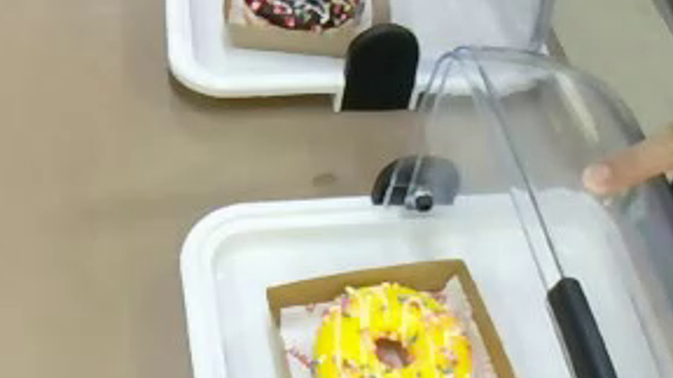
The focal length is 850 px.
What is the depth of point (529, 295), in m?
0.562
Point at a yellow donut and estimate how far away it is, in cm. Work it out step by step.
Pixel: (389, 344)
Endpoints: (316, 358), (470, 358)
Size in the image = 470 - 316 = 154 px
Physical size ≈ 9.1 cm
Depth = focal length · physical size / size in the image = 850 · 9.1 / 154 = 50.2 cm
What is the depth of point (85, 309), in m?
0.501
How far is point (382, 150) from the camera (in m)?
0.616
